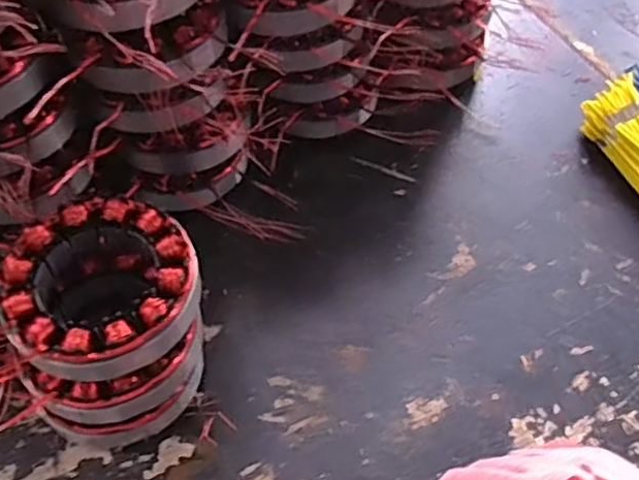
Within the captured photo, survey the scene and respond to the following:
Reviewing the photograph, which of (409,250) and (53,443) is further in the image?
(409,250)

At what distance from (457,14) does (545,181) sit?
0.419 ft

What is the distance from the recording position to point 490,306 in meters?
0.401

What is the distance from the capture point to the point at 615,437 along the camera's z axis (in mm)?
355

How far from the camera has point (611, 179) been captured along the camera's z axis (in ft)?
1.488

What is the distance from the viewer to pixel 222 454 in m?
0.346

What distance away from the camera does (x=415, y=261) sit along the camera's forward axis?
0.422 m

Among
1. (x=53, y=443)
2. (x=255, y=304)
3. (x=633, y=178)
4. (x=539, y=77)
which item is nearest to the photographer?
(x=53, y=443)

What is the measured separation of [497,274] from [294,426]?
0.158 meters

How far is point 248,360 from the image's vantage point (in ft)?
1.241

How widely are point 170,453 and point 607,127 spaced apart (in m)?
0.345

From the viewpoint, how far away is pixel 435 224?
440 millimetres

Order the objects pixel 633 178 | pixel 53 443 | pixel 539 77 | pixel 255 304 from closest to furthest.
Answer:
pixel 53 443 < pixel 255 304 < pixel 633 178 < pixel 539 77

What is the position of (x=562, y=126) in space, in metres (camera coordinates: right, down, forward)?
(0.174, -0.081, 0.483)

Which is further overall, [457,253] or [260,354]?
[457,253]

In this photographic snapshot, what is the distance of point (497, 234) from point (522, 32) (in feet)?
0.654

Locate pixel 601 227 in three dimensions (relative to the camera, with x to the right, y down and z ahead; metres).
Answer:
(0.183, -0.008, 0.435)

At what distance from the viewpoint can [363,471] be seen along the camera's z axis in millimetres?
342

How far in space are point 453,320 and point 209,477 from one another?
6.44 inches

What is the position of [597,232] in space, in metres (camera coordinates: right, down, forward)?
(0.179, -0.004, 0.432)

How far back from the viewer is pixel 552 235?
0.431 metres

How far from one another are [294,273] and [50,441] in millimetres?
164

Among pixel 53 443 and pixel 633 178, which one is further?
pixel 633 178
